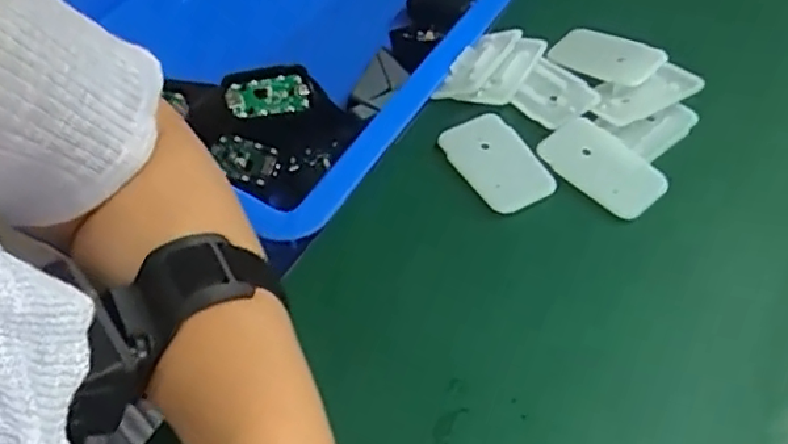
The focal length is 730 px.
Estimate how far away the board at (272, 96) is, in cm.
57.5
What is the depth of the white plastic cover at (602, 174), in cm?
42.3
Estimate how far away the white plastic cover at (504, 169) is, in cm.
42.9
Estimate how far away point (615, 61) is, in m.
0.47
